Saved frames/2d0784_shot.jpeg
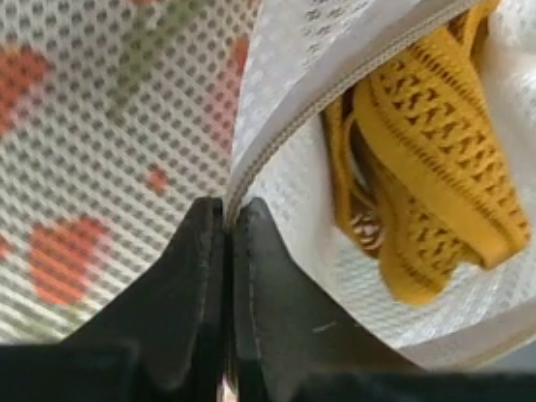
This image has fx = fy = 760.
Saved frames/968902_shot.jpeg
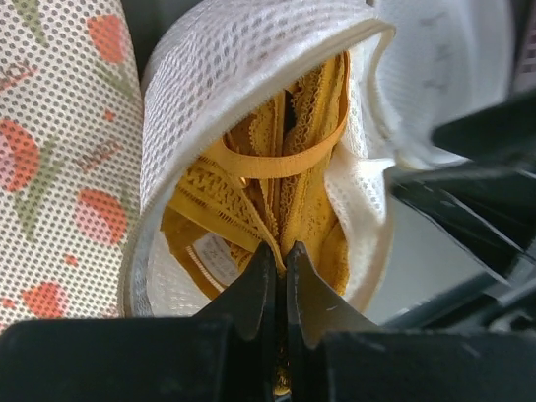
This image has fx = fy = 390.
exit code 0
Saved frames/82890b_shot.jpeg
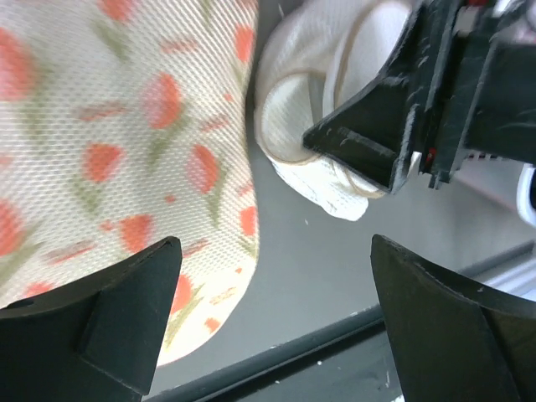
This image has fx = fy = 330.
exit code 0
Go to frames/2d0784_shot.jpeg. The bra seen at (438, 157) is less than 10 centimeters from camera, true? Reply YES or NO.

NO.

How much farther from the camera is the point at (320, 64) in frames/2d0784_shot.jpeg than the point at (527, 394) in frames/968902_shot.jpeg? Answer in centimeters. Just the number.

11.2

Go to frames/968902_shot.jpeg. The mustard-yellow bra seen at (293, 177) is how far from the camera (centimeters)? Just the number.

13.6

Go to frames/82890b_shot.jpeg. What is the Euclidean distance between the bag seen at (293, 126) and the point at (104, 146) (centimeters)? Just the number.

12.6

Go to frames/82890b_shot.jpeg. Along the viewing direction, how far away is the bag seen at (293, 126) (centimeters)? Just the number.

23.6

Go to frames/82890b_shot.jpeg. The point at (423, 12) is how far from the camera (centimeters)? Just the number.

14.3

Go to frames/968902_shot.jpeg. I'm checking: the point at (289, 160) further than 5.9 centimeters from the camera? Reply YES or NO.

YES.

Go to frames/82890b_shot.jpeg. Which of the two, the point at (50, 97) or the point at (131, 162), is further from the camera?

point at (131, 162)

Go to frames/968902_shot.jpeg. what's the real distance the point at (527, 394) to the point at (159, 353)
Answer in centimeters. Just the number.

3.0

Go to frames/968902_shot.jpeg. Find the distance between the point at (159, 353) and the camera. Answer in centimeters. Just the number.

3.3

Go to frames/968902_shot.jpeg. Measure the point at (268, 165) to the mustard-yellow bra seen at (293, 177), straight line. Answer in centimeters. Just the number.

1.2

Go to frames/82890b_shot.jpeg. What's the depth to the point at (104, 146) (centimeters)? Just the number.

16.4

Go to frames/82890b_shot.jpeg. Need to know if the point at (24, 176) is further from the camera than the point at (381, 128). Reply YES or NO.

NO.

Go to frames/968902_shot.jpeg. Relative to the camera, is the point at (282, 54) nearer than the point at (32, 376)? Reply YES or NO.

NO.

